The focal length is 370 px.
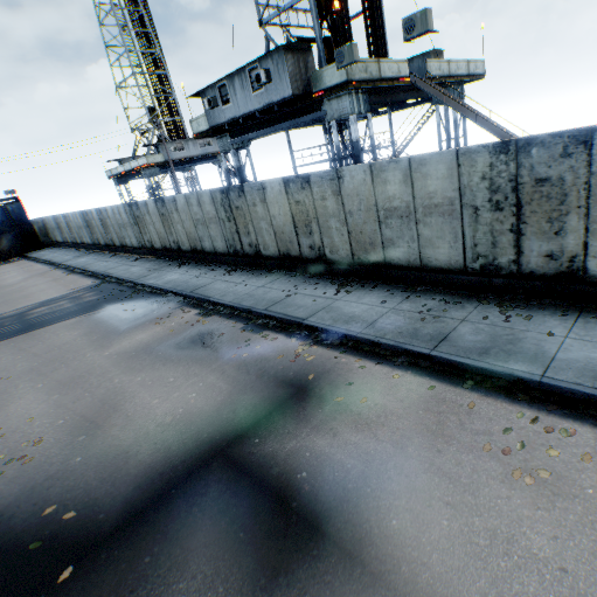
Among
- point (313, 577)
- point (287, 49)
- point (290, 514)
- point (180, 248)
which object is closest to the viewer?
point (313, 577)

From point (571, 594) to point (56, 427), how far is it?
904cm

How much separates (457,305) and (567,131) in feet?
13.2

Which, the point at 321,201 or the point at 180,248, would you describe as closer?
the point at 321,201

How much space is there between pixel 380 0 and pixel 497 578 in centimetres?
2397

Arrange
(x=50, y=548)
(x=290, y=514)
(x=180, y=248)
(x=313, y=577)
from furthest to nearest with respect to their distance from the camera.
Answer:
1. (x=180, y=248)
2. (x=50, y=548)
3. (x=290, y=514)
4. (x=313, y=577)

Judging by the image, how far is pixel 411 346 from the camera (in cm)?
744

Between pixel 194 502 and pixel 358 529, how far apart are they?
2.40m

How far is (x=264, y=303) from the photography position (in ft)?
38.6

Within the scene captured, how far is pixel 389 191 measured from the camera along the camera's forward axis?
9.74 metres

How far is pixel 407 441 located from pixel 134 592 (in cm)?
383

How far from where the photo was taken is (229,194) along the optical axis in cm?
1527

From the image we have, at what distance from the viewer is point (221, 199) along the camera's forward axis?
15.9 meters

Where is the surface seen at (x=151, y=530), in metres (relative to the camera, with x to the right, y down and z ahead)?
(-1.94, 3.10, 5.16)

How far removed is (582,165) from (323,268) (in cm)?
781

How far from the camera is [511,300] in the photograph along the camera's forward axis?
8132mm

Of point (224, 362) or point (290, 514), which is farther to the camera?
point (224, 362)

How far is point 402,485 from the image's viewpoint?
15.7 ft

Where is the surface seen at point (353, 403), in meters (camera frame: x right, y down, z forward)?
(0.99, 1.85, 6.55)

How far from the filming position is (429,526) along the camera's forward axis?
4.21 metres

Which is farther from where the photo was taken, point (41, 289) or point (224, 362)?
point (41, 289)

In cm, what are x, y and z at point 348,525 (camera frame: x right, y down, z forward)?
(62, 273, 449)

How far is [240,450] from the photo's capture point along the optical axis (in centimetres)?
618
